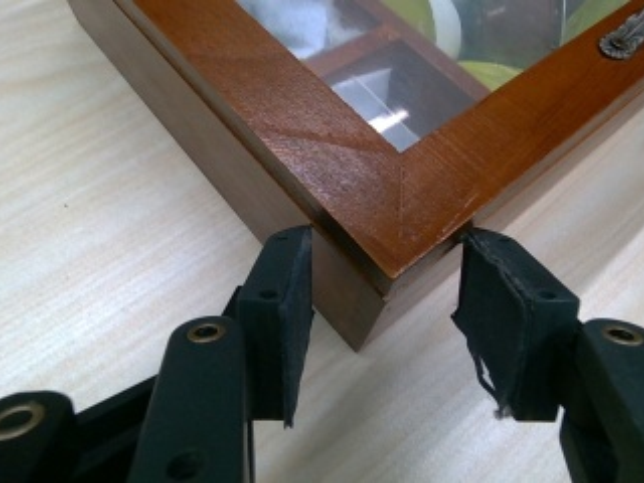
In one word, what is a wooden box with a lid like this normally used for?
Storage
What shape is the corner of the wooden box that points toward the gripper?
It is a square, right-angled corner.
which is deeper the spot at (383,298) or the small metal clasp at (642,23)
small metal clasp at (642,23)
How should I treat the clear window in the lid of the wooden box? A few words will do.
Gently, without pressing on it.
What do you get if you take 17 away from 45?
Taking 17 away from 45 leaves 28.
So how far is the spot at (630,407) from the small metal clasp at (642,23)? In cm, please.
11.3
